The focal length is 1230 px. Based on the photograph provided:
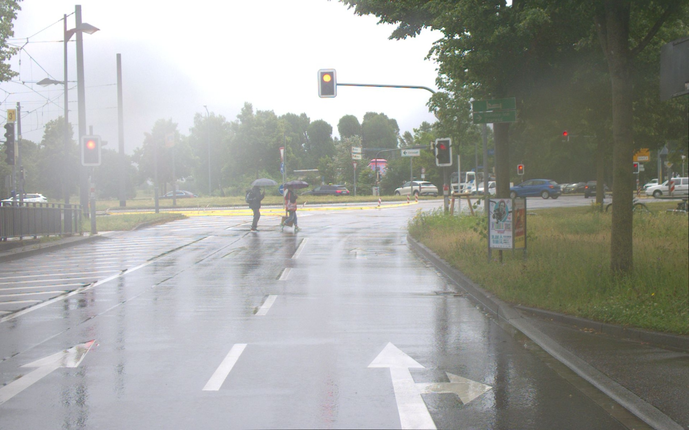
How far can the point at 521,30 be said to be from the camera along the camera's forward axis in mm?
22165

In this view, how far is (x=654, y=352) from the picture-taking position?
39.0 feet

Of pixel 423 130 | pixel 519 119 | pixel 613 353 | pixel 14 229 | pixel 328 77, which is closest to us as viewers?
pixel 613 353

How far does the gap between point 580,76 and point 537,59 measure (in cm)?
160

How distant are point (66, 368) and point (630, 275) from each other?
7463mm

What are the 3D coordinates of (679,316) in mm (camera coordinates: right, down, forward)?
(3397, 1062, 12380)

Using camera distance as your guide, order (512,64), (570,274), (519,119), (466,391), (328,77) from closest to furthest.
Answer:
(466,391) → (570,274) → (519,119) → (512,64) → (328,77)

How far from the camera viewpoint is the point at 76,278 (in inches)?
835

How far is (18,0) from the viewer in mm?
24728

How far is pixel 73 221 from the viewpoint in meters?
34.4

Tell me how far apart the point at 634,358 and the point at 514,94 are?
49.0 feet

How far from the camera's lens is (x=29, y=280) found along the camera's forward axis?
804 inches

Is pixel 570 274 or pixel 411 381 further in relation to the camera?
pixel 570 274

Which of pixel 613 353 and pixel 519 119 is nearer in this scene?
pixel 613 353

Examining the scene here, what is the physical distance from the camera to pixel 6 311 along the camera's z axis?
15.5 m

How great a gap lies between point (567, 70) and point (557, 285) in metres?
11.3

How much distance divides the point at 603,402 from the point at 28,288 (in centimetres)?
1246

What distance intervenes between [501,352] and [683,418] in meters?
13.3

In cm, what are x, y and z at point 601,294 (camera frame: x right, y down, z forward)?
(310, 100, 1470)

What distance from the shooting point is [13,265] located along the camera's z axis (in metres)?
24.6

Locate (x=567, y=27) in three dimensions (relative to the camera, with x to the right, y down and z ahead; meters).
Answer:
(4.56, -3.68, 24.87)

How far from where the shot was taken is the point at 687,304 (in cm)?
1267

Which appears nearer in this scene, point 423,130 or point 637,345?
point 637,345
